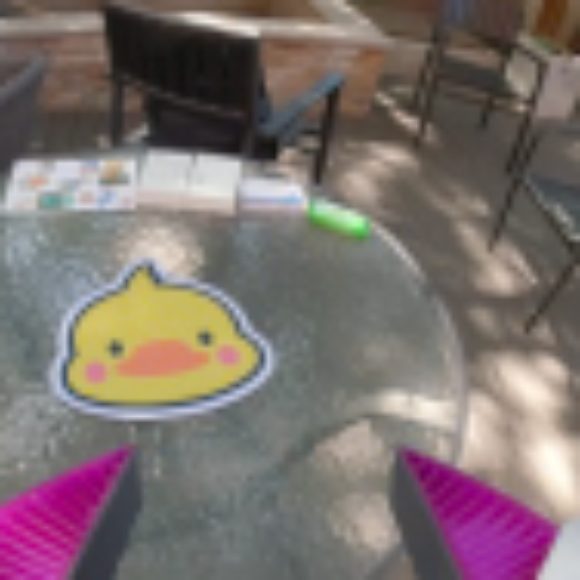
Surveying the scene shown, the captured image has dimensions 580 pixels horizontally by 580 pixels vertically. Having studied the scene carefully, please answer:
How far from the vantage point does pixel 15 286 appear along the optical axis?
0.621 m

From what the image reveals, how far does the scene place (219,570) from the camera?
427 millimetres

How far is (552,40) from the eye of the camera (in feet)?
11.907

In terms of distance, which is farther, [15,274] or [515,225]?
[515,225]

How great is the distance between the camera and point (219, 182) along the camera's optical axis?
817mm

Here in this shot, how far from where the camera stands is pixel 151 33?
3.871 ft

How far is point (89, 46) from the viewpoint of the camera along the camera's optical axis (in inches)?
86.44

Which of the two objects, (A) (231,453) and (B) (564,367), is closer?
(A) (231,453)

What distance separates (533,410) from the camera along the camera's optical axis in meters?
1.560

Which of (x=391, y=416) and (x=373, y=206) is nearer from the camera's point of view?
(x=391, y=416)

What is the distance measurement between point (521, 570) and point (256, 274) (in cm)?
63.4

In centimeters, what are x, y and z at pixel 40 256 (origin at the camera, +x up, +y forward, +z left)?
(4.2, 66.7, 33.3)

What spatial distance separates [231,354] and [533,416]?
1292 millimetres

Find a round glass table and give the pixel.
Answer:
(317,435)

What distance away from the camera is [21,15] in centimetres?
293.0

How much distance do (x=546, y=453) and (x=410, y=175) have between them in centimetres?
148.1

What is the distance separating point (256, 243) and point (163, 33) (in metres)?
0.727

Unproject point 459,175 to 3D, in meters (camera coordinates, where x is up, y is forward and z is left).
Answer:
(0.564, 2.582, -0.858)
